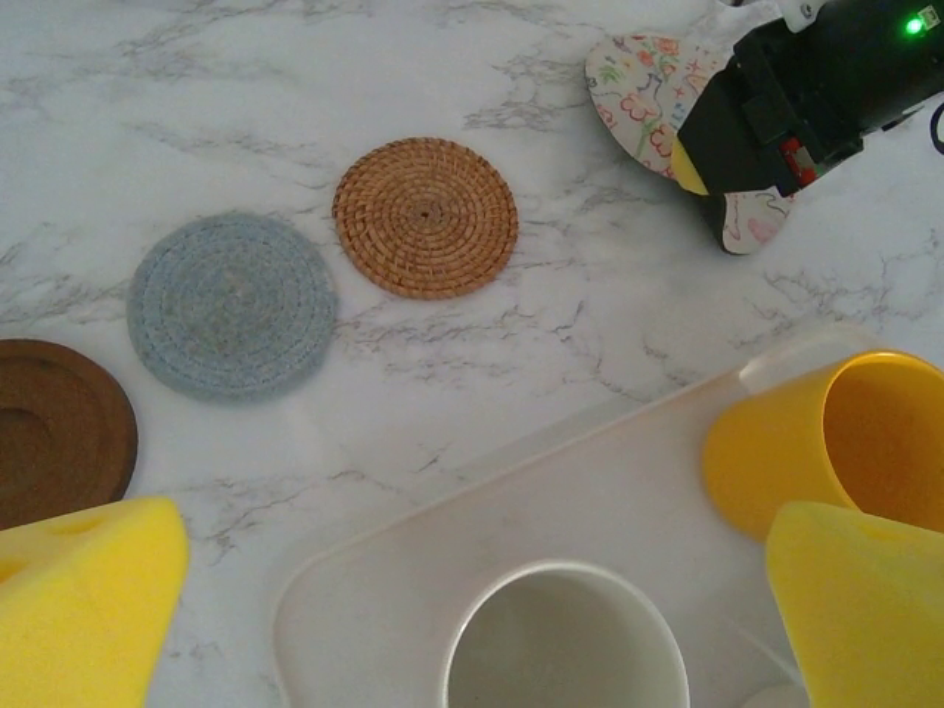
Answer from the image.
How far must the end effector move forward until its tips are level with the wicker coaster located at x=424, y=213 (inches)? 10.5 in
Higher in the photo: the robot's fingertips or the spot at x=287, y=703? the robot's fingertips
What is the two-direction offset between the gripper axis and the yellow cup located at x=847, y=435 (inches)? 7.6 in to the right, then 4.4 in down
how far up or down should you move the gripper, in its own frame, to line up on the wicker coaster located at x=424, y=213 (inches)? 0.9 in down
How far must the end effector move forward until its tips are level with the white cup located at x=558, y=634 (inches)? 3.9 in
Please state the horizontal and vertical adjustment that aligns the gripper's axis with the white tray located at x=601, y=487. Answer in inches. 2.6 in to the right, then 5.5 in down
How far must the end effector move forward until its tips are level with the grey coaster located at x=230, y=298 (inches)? 8.1 in
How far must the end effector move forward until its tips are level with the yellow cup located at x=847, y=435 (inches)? 6.8 in
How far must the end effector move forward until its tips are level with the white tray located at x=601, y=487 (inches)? 6.4 in
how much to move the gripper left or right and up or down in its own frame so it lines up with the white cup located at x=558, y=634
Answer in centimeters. 3.8 cm to the right, then 17.3 cm down
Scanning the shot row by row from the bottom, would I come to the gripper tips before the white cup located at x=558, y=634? no
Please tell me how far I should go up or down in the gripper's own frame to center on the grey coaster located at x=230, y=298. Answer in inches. 2.1 in down
